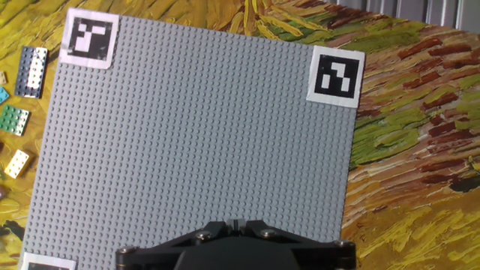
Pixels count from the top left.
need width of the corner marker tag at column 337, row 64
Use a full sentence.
A grasp on the corner marker tag at column 337, row 64 requires a jaw opening of about 7 centimetres.
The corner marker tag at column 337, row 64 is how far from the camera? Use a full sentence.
The range from the camera to the corner marker tag at column 337, row 64 is 43 centimetres.
